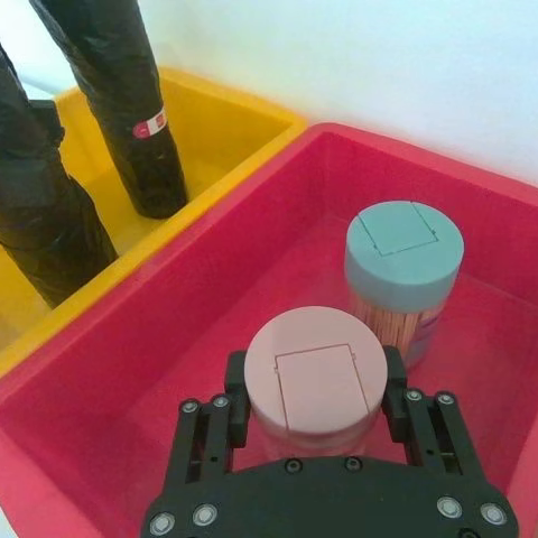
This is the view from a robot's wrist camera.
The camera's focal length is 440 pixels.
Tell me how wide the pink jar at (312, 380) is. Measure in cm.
about 5 centimeters
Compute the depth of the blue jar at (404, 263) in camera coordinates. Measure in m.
about 0.18 meters
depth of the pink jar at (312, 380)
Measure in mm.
about 140 millimeters
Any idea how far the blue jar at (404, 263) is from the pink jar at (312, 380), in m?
about 0.07 meters
